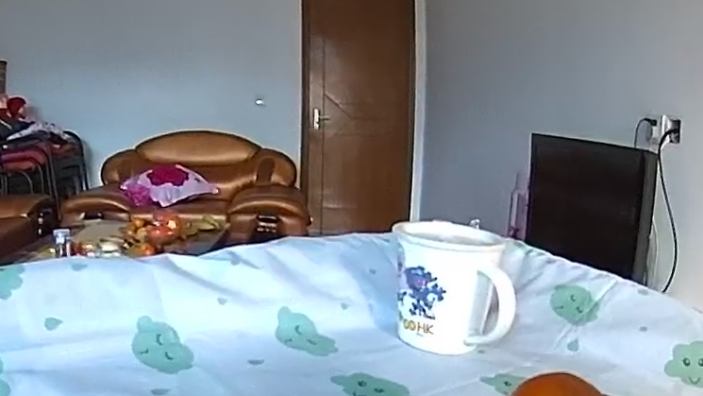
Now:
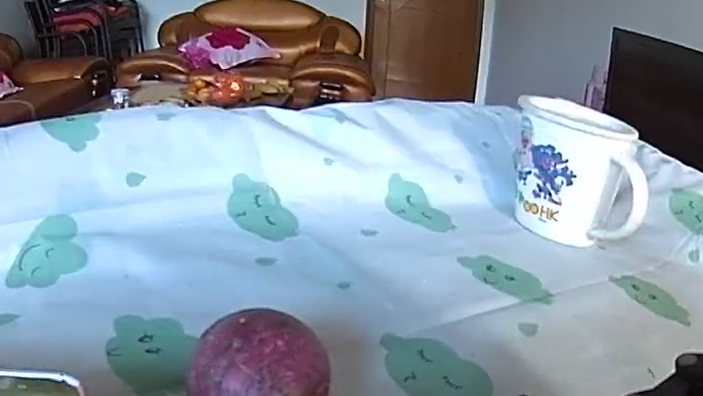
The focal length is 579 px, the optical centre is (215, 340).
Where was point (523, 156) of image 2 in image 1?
[399, 279]
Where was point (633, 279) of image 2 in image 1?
[506, 376]
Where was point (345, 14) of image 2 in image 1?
[280, 146]
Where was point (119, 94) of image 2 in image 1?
[61, 233]
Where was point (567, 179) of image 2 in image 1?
[438, 295]
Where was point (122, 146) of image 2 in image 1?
[41, 295]
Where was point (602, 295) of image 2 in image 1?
[469, 394]
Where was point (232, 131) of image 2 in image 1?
[137, 279]
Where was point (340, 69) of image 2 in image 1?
[275, 201]
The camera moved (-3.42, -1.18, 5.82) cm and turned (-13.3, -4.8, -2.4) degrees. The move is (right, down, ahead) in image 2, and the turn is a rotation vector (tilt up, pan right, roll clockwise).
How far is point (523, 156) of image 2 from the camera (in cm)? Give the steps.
Match in image 1: (399, 279)
Lens distortion: too large to triangulate
Estimated depth ~ 37.9 cm
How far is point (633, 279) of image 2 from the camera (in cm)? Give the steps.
Match in image 1: (506, 376)
Lens distortion: too large to triangulate
Estimated depth ~ 33.2 cm
